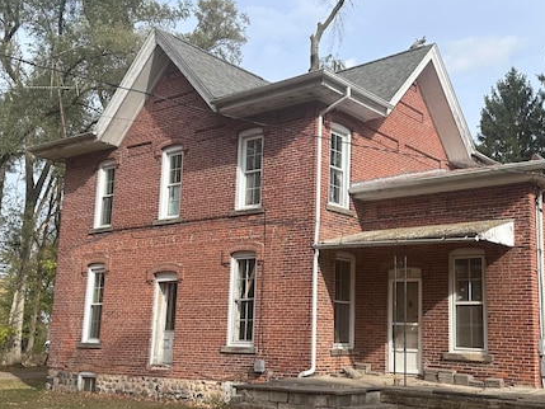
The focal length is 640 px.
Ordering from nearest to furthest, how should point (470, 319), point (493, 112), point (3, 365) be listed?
point (470, 319) → point (3, 365) → point (493, 112)

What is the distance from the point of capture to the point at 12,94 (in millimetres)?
28548

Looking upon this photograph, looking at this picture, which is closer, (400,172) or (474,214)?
(474,214)

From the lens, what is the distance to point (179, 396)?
46.9 ft

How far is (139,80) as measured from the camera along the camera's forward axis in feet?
56.0

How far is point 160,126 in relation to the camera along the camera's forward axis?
54.4 feet

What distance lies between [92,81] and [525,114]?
22.7 meters

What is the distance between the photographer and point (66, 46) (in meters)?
28.8

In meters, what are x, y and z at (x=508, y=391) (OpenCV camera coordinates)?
(3.76, 2.99, 9.95)

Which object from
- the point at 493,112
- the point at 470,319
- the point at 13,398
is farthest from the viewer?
the point at 493,112

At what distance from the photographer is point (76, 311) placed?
689 inches

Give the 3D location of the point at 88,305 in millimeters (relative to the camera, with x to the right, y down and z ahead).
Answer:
(-4826, 2665, 17370)

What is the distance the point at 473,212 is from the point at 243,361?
5523mm

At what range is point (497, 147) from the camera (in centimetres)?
3507

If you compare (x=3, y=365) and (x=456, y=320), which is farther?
(x=3, y=365)

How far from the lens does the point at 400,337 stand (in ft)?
42.3

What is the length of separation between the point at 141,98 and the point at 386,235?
8447mm

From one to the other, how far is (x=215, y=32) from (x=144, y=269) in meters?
21.9

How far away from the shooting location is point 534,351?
35.5 feet

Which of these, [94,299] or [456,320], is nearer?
[456,320]

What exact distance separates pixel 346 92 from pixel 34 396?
9929 mm

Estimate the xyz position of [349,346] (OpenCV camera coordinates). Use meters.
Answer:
(1.61, 2.95, 13.27)

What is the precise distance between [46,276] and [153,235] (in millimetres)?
17839
